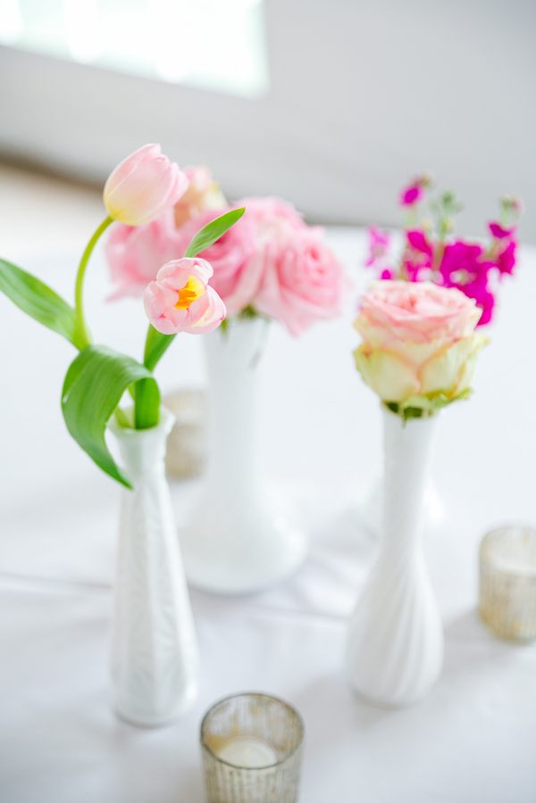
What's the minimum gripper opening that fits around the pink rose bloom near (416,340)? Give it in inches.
2.7 in.
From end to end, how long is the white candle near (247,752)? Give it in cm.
3.4 cm.
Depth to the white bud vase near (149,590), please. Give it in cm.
71.0 cm.
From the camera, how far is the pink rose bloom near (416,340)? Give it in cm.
65.0 cm.
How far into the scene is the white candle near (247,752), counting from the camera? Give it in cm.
69.9 cm.
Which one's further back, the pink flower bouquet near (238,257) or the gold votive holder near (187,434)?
The gold votive holder.
